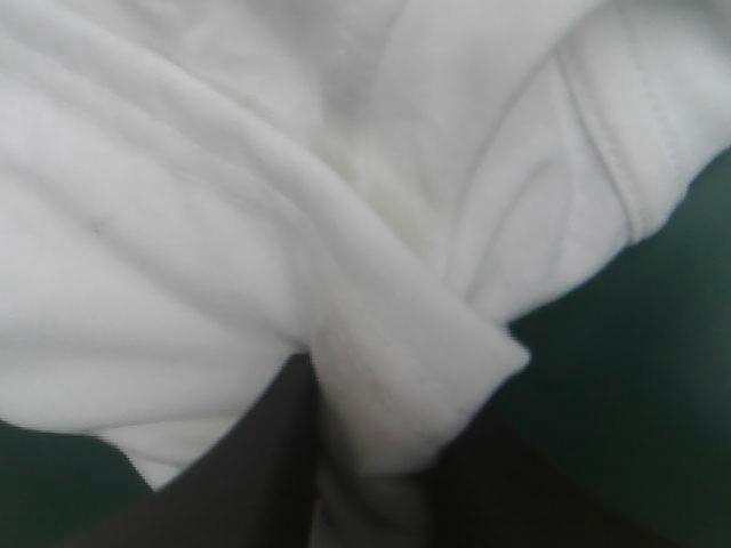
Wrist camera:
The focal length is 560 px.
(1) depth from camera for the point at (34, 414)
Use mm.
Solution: 124 millimetres.
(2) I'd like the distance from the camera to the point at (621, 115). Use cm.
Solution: 10 centimetres.
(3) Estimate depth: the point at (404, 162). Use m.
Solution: 0.10 metres.
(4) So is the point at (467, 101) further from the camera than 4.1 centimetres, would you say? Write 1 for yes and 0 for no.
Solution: 1
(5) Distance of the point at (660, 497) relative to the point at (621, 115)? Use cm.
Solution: 8 centimetres.
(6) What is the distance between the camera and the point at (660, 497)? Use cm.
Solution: 11 centimetres.
